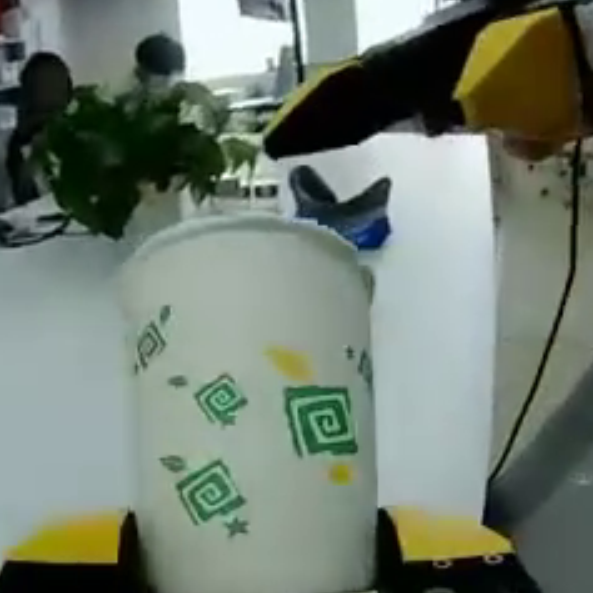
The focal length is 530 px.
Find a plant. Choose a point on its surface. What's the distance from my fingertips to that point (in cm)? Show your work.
Where the fingertips would meet: pixel (239, 468), depth ≈ 12.4 cm
Plant: pixel (118, 146), depth ≈ 76.5 cm
Forward = object depth − fingertip depth = 76.5 − 12.4 = 64.1 cm
Right of the fingertips ≈ -19.3 cm
Down from the fingertips ≈ -22.7 cm
Straight-line distance = √(forward² + right² + down²) = √(64.1² + (-19.3)² + (-22.7)²) = 70.7 cm
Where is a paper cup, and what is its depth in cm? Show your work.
Pixel: (246, 309)
Opposite edges: (136, 410), (372, 404)
Span in the image = √((372 − 136)² + (410 − 404)²) = 236 px
True span ≈ 4.8 cm
Depth = focal length × true span / span in the image = 530 × 4.8 / 236 = 10.8 cm
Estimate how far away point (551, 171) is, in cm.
395.8
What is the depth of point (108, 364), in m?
0.579
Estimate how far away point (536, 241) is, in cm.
288.9
